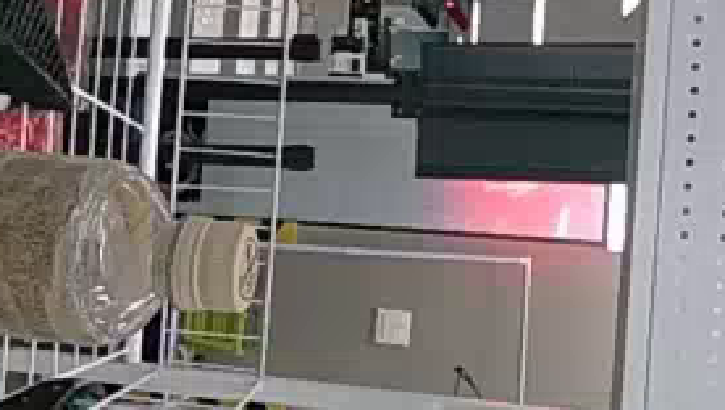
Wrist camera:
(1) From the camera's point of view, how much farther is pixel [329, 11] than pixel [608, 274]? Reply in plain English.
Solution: I'd say 5.31 m.
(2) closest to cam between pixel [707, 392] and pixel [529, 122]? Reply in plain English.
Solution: pixel [707, 392]
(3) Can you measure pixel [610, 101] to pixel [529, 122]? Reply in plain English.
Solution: approx 0.18 m
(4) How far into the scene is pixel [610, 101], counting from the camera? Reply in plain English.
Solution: About 1.37 m from the camera.
